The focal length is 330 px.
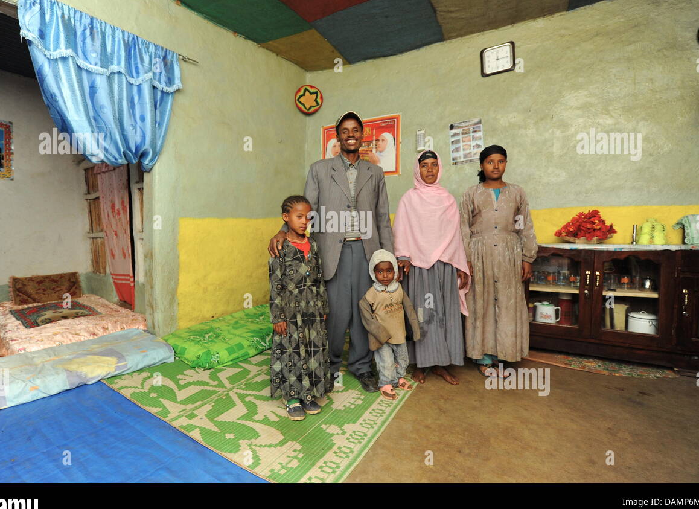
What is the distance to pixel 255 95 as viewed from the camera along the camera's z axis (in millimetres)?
4196

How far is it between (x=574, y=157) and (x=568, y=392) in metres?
2.39

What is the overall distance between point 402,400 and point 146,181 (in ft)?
10.0

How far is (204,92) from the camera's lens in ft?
11.8

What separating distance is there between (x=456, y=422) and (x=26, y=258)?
5.80m

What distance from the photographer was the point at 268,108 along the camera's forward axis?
4.40 m

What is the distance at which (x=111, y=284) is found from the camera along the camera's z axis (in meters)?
4.56

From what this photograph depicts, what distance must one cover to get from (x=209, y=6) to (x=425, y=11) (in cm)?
225

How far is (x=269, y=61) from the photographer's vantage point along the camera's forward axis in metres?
4.36

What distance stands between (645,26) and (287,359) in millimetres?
4408

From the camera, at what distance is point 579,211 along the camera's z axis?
3.52m

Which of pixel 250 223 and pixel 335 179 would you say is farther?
pixel 250 223

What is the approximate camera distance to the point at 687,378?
2.79 metres

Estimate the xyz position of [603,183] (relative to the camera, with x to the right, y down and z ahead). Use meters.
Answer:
(2.54, -0.72, 3.44)

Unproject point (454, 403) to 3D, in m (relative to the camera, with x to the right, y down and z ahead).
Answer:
(0.72, 1.03, 2.35)

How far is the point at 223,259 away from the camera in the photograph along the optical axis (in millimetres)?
3867

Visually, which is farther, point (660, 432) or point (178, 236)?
point (178, 236)

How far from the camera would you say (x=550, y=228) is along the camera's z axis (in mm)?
3659

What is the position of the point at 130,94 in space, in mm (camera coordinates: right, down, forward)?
(-1965, -1434, 2923)

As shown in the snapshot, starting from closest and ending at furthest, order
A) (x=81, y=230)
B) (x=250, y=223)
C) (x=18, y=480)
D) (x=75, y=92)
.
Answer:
(x=18, y=480), (x=75, y=92), (x=250, y=223), (x=81, y=230)

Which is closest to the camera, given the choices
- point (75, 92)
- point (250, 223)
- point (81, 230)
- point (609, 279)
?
point (75, 92)

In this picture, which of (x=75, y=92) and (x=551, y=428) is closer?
(x=551, y=428)

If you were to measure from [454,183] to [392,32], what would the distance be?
190cm
